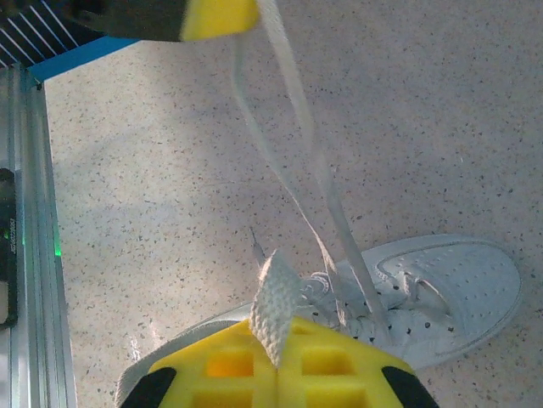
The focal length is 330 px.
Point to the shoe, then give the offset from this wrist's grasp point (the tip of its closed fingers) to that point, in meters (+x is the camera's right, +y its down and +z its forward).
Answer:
(441,294), offset (0.107, 0.021, 0.119)

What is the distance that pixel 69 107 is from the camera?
1.477ft

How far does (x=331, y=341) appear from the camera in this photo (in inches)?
2.88

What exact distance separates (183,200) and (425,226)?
0.800ft

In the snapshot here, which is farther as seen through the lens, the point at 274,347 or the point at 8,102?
the point at 8,102

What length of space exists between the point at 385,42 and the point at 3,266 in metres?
0.51

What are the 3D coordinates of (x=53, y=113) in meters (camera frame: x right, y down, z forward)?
(-0.299, -0.128, 0.450)

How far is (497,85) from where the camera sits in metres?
0.36

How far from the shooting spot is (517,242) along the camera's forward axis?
0.29 m

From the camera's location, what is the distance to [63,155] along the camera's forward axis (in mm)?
413

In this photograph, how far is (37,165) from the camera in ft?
1.37

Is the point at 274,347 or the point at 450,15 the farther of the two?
the point at 450,15

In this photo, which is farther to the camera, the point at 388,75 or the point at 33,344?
the point at 388,75

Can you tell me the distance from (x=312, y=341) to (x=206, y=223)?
279 millimetres

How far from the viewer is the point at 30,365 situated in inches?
11.98

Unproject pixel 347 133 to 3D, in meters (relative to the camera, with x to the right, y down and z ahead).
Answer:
(0.082, -0.080, 0.363)

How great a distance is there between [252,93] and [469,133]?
0.814ft

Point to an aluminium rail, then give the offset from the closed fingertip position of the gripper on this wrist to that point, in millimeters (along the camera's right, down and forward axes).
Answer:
[21,221], offset (-290, -19, 285)

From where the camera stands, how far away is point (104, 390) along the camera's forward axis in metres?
0.28
